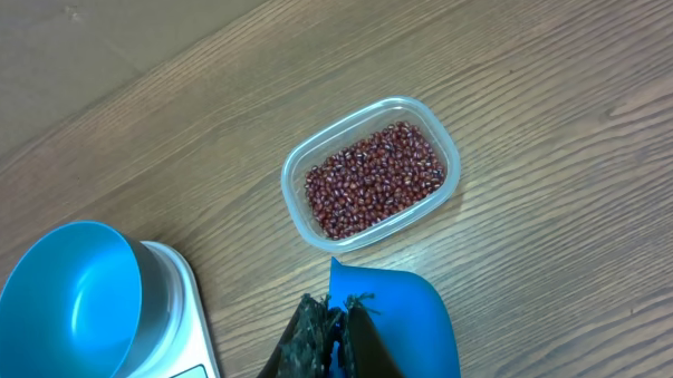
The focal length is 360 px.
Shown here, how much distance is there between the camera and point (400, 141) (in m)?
0.364

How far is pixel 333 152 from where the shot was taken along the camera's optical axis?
374mm

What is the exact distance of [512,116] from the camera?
0.386 metres

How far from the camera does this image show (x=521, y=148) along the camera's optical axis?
374mm

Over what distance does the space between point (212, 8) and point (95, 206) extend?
32.0 centimetres

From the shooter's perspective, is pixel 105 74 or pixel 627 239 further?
pixel 105 74

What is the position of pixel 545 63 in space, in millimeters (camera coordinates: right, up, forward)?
(231, 140, 393)

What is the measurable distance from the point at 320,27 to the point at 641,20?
367 mm

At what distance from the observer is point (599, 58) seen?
37.9cm

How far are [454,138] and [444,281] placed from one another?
0.153 metres

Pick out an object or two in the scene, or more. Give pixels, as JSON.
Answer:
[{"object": "blue scoop", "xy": [403, 320]}]

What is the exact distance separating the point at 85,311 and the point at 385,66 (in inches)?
17.62

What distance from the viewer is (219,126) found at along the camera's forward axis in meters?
0.482

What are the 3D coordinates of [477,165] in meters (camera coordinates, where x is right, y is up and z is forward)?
(0.149, 0.025, 0.381)

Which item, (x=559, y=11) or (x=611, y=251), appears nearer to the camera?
(x=611, y=251)

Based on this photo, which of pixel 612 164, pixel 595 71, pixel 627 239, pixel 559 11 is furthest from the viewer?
pixel 559 11

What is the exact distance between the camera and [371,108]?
347 mm

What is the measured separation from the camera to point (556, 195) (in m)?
0.353
